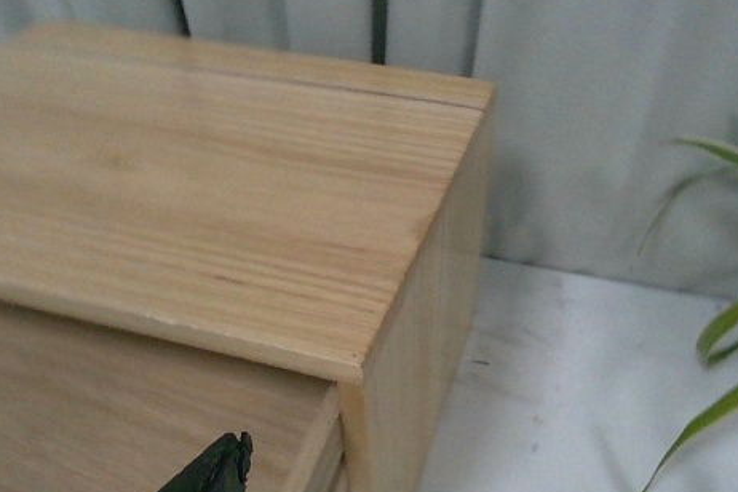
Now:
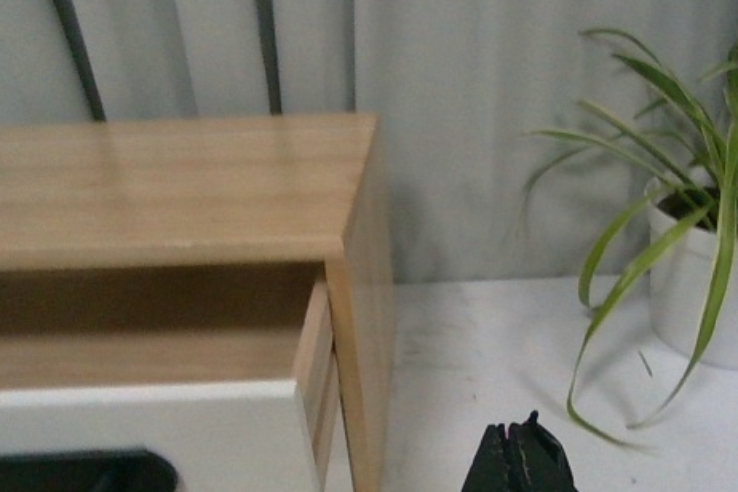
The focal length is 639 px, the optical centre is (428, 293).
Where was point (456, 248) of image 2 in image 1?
[566, 239]
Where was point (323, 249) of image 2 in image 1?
[335, 371]
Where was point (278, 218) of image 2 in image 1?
[299, 292]
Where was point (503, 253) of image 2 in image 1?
[622, 256]
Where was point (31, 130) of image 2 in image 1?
[97, 36]
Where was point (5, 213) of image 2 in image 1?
[3, 194]
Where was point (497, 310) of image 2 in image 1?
[595, 326]
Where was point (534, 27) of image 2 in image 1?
out of view
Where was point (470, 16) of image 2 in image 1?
out of view
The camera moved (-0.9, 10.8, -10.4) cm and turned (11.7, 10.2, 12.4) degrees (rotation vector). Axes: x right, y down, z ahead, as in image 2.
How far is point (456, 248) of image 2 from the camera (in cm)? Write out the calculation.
Match in image 1: (566, 239)
Lens distortion: small
Corrected for the turn = (566, 239) rotated by (-11.7, -10.2, -12.4) degrees = (450, 353)
Parallax in y = 353 - 248 = 105 px
Pixels from centre = 353 - 293 = 60 px
Depth = (focal length · move down - pixels from centre · move ahead) / parallax = (639 · 10.8 - 60 · (-10.4)) / 105 = (6901.2 - (-624)) / 105 = 7525.2 / 105 = 71.7 cm
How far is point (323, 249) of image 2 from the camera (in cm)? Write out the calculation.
Match in image 1: (335, 371)
Lens distortion: small
Corrected for the turn = (335, 371) rotated by (-11.7, -10.2, -12.4) degrees = (243, 548)
Parallax in y = 548 - 249 = 299 px
Pixels from centre = 548 - 293 = 255 px
Depth = (focal length · move down - pixels from centre · move ahead) / parallax = (639 · 10.8 - 255 · (-10.4)) / 299 = (6901.2 - (-2652)) / 299 = 9553.2 / 299 = 32.0 cm
